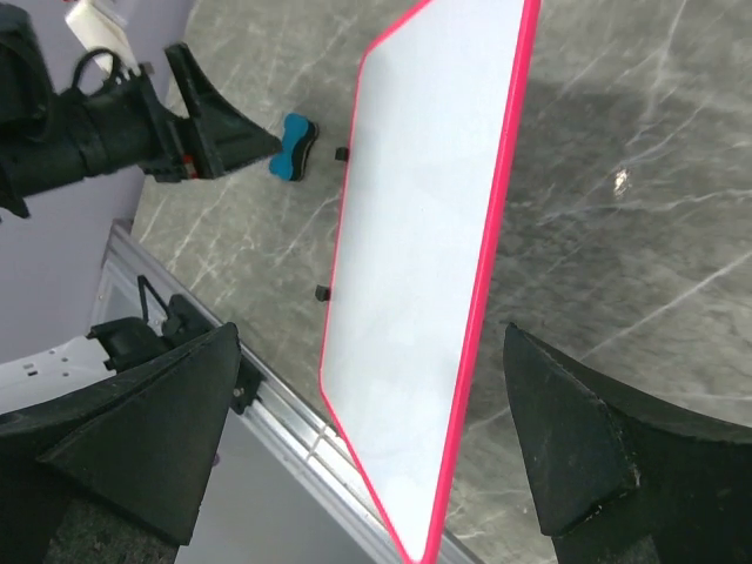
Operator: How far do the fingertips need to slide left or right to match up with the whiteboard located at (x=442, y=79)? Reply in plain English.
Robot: 3.8 cm to the right.
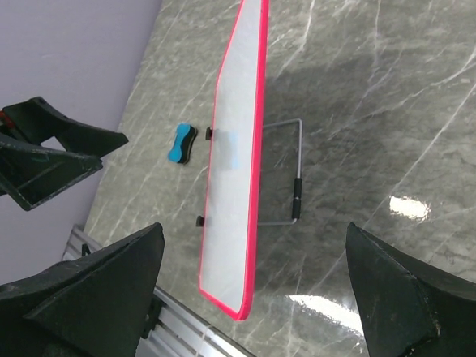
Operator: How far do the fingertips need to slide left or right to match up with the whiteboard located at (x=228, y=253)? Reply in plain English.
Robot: 2.7 cm to the left.
